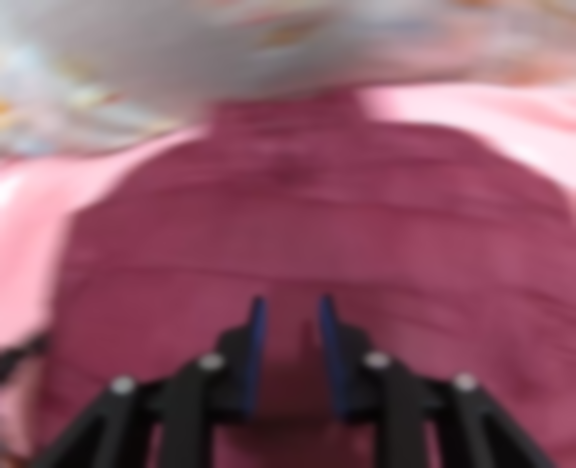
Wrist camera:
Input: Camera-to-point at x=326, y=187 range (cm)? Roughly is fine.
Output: 23 centimeters.
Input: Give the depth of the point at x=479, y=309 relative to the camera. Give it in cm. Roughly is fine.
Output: 15 centimeters.
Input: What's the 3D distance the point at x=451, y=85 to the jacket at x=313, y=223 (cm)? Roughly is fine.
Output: 26 centimeters.
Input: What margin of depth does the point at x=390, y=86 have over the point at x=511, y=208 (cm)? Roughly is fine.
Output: 11 centimeters.
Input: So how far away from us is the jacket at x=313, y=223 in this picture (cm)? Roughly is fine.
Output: 22 centimeters.
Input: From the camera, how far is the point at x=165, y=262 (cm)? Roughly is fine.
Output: 23 centimeters.
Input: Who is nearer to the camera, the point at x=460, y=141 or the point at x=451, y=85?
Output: The point at x=460, y=141.
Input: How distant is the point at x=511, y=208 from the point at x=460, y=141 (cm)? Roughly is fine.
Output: 8 centimeters.
